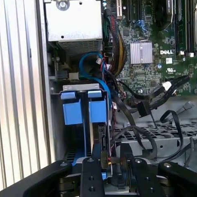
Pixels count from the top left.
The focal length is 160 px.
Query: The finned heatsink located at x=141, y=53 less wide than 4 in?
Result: Yes
